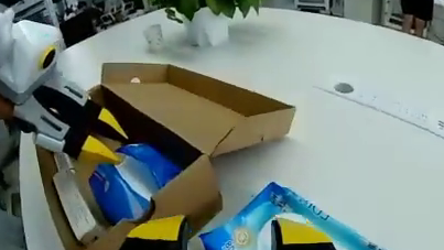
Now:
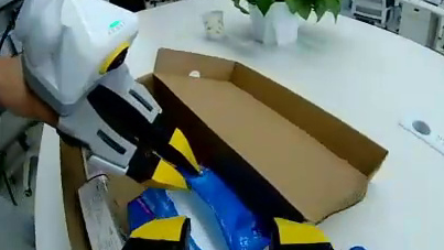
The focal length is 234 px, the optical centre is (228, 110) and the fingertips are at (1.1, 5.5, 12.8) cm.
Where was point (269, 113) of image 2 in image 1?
[197, 99]
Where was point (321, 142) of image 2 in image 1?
[240, 113]
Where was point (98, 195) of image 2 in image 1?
[69, 181]
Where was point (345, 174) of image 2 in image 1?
[257, 130]
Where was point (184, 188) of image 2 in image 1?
[120, 157]
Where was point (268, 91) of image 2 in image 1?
[196, 83]
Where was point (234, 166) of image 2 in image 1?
[167, 140]
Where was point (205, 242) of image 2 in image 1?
[144, 192]
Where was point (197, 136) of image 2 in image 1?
[139, 123]
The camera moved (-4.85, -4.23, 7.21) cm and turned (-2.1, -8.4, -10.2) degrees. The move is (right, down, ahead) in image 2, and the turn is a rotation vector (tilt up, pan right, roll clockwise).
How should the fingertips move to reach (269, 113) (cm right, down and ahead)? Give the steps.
In image 1: (197, 99)
Lens distortion: small
Without the rotation = (197, 99) rotated by (2.1, 8.4, 10.2) degrees = (234, 88)
Parallax in x = 234 - 269 = -35 px
Pixels from centre = 234 - 228 = 6 px
Depth = (focal length * move right - pixels from centre * move ahead) / parallax = (234 * (-4.85) - 6 * 7.21) / (-35) = (-1134.9 - 43.26) / (-35) = -1178.16 / (-35) = 33.7 cm
Right of the camera = (x - centre x) * depth / focal length = (269 - 228) * 33.7 / 234 = 5.9 cm
Down from the camera = (y - centre y) * depth / focal length = (113 - 110) * 33.7 / 234 = 0.4 cm
From the fingertips = (right, down, depth) - fingertips = (5.9, 0.4, 33.7) - (1.1, 5.5, 12.8) = (4.8, -5.1, 20.9) cm
Would the fingertips close on that exact spot? no
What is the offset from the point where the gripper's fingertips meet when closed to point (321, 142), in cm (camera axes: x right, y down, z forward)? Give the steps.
In image 1: (240, 113)
Lens distortion: too large to triangulate
Depth by eye: about 28.6 cm
Right of the camera: about 12.0 cm
Down from the camera: about 4.2 cm
From the fingertips = (right, down, depth) - fingertips = (12.0, 4.2, 28.6) - (1.1, 5.5, 12.8) = (10.9, -1.3, 15.8) cm
Would the fingertips close on that exact spot? no
